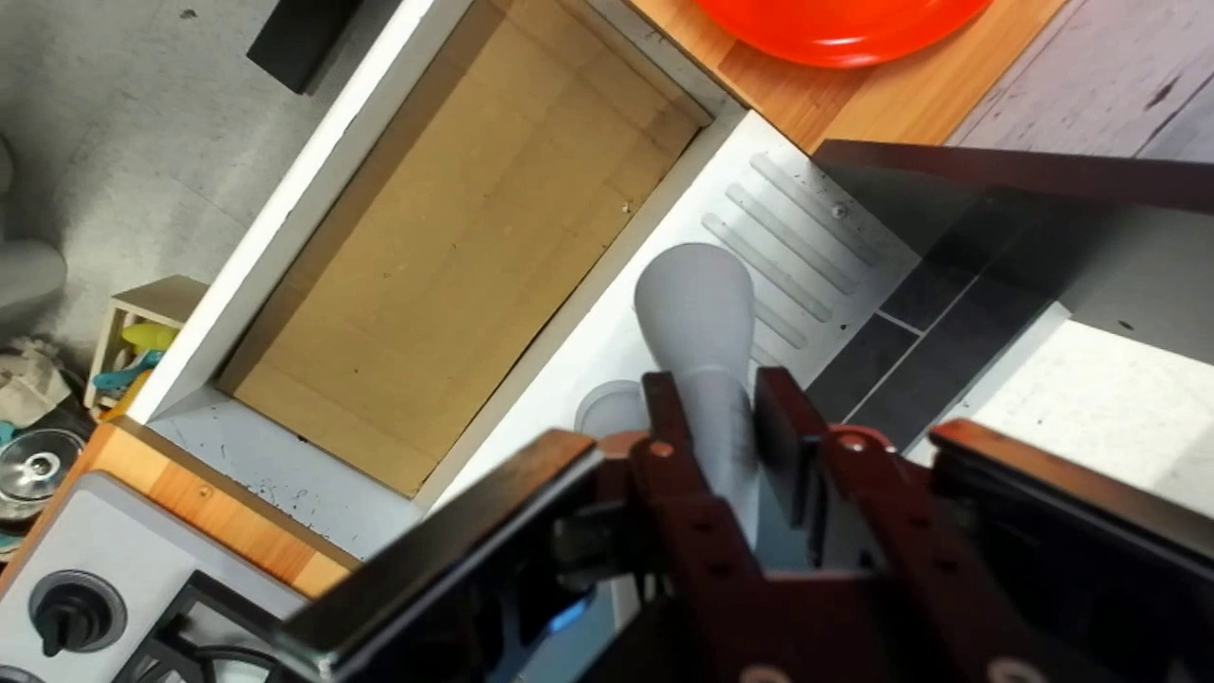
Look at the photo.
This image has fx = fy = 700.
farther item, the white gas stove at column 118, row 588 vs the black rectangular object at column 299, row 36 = The black rectangular object.
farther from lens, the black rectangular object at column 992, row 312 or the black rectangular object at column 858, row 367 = The black rectangular object at column 858, row 367.
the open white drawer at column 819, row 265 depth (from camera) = 341 millimetres.
